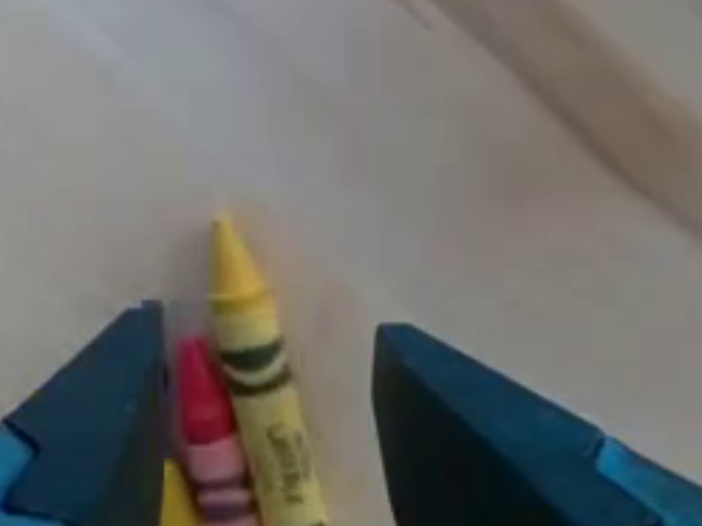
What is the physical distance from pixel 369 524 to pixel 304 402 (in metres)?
0.019

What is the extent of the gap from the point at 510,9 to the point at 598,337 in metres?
0.042

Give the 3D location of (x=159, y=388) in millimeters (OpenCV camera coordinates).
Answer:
(-19, 12, 89)

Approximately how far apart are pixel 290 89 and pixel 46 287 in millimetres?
45

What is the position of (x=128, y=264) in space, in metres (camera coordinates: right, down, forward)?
(-0.031, 0.000, 0.125)

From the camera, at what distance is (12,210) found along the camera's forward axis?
0.125 m

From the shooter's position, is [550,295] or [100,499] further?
[550,295]

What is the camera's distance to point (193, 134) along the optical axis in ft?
0.391

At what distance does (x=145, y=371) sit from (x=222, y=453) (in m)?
0.041

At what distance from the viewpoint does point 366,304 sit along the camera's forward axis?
0.402ft

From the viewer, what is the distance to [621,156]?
114 mm

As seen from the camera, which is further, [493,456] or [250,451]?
[250,451]

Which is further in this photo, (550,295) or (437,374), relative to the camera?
(550,295)

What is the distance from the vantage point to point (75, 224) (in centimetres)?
12.4

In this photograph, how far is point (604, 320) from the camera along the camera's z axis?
12.0 cm

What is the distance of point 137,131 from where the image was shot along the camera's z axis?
0.120 meters

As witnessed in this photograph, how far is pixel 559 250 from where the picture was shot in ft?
0.387
